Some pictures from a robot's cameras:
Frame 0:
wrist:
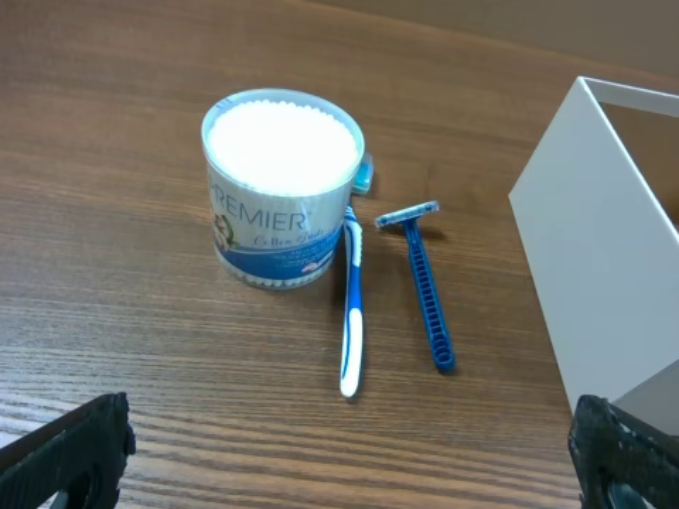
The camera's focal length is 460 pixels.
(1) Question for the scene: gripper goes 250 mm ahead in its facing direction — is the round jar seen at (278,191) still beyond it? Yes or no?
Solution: no
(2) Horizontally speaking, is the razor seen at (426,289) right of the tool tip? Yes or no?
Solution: yes
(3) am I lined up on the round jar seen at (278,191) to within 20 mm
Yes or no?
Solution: no
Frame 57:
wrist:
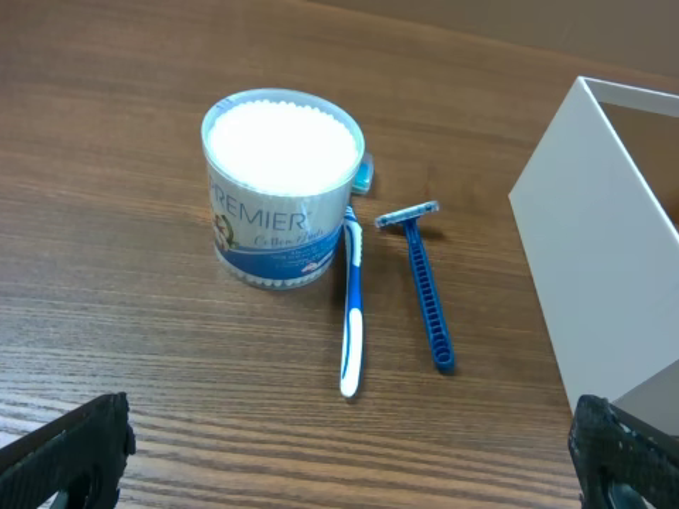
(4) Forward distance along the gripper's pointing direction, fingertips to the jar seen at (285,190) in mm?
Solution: 128 mm in the pointing direction.
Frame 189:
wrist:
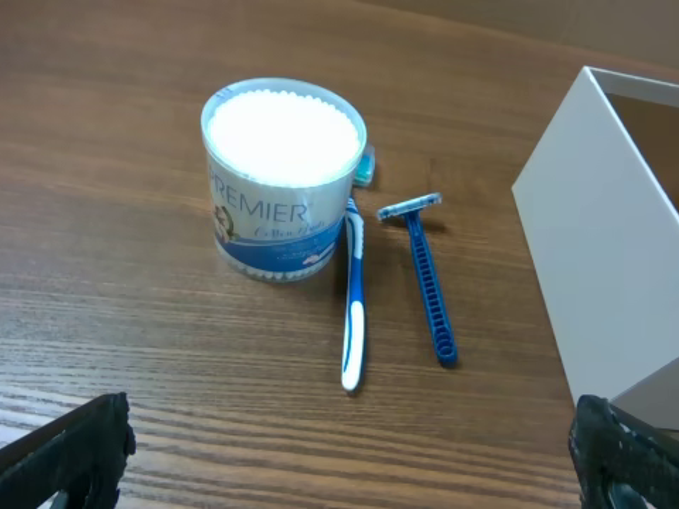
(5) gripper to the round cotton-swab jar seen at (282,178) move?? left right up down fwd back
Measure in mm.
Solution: To get to the round cotton-swab jar seen at (282,178): 31 mm left, 13 mm up and 127 mm forward.
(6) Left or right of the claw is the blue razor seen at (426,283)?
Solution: My answer: right.
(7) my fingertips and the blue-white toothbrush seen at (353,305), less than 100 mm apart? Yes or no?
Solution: no
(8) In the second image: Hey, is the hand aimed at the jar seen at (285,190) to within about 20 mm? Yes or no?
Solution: no
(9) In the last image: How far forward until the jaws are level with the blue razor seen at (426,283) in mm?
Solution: About 164 mm, forward only.
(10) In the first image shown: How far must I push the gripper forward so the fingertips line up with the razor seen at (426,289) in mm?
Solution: Around 165 mm to go.
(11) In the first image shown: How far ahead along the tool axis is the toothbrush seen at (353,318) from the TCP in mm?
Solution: Close to 134 mm.
